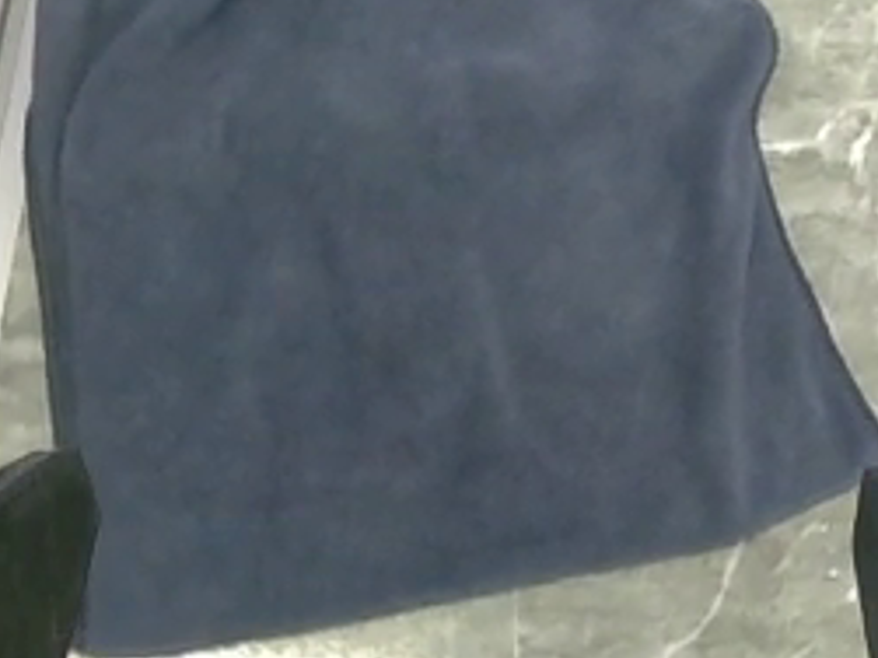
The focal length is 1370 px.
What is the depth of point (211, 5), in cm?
52.2
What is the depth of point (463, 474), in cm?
48.2
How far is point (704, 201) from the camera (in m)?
0.526
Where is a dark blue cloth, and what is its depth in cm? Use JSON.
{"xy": [432, 306], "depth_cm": 49.9}
